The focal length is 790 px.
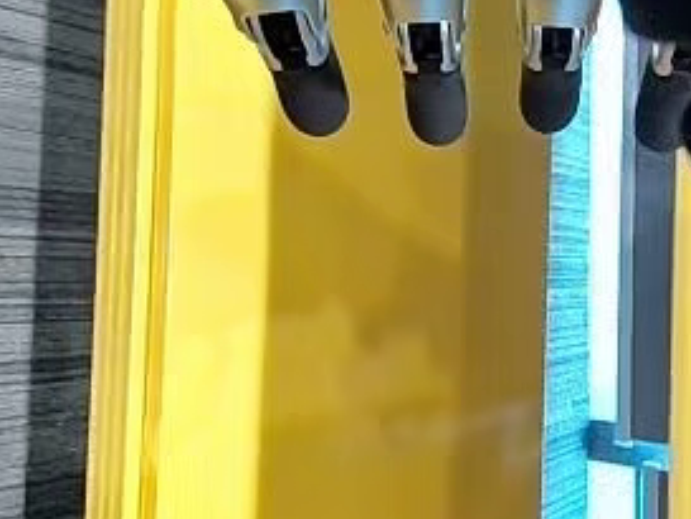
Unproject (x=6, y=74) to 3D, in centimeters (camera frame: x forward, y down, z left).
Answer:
(56.0, -11.7, 21.2)

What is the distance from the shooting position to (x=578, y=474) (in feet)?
3.214

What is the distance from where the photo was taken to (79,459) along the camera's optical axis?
0.577 m

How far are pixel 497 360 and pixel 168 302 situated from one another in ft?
1.032

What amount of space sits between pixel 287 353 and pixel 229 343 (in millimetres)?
42

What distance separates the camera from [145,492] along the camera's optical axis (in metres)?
0.412

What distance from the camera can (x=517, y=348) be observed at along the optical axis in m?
0.670

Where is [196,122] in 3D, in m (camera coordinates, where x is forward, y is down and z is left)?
(0.437, -0.071, 0.075)

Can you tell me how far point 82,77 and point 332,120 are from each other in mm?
465

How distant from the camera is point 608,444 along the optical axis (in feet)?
3.329

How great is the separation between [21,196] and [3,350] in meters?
0.100

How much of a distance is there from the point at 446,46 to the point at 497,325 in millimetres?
497

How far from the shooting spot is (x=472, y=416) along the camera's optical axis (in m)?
0.611

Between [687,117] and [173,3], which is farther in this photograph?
[173,3]

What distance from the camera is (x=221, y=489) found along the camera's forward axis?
44.1 centimetres

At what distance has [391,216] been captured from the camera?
54.8 cm

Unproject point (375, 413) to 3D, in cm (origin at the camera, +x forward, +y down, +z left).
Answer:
(53.0, 10.4, -2.1)

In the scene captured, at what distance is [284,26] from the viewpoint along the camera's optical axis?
149 millimetres

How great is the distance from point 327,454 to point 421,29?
1.235 feet
